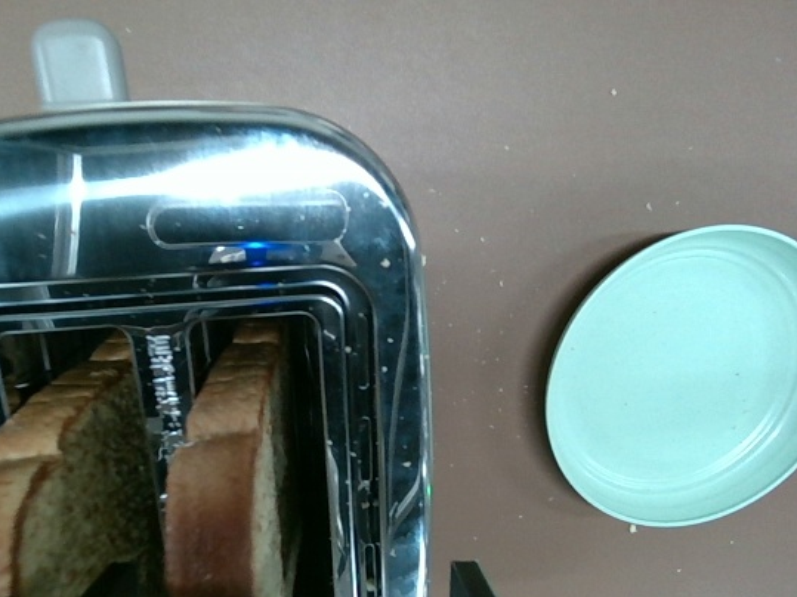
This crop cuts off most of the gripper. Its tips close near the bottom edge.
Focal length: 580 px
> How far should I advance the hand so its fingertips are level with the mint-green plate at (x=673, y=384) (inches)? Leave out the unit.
8.4
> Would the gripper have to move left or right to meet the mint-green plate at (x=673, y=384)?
right
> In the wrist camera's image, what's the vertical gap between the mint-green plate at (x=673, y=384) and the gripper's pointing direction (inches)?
up: 1.1
